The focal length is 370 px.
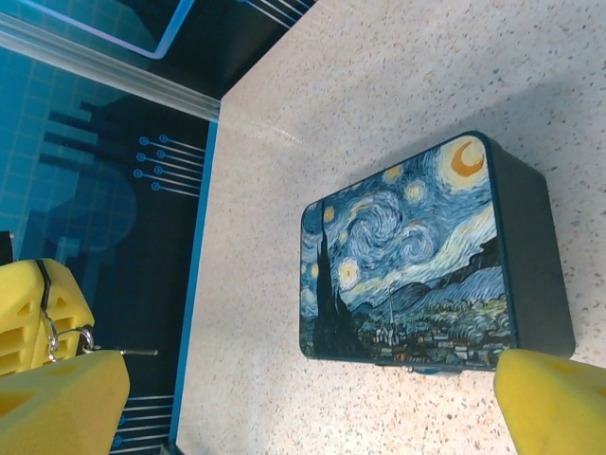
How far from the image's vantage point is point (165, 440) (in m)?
0.734

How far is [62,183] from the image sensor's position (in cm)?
68.9

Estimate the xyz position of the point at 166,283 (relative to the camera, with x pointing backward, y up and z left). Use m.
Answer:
(-0.776, -0.110, 0.290)

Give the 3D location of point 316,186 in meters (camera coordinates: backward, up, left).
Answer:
(-0.454, 0.055, -0.015)

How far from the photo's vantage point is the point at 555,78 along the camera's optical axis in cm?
24.8

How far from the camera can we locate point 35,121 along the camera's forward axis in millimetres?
675

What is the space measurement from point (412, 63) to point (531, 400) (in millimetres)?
350

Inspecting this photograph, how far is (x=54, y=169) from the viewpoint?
684 millimetres

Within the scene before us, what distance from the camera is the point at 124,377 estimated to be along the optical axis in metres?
0.094

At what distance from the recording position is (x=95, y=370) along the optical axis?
8.2 cm

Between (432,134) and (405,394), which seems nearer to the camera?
(405,394)

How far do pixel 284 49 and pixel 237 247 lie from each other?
334mm

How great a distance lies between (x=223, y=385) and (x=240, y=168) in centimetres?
36.0

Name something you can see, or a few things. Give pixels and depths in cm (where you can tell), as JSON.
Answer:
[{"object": "small metal ring", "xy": [54, 336]}, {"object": "box", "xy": [417, 255], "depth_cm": 22.3}]

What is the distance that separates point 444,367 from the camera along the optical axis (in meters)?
0.196

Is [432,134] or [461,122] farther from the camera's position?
[432,134]

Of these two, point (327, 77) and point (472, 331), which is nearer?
point (472, 331)

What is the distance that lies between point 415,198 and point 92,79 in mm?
763
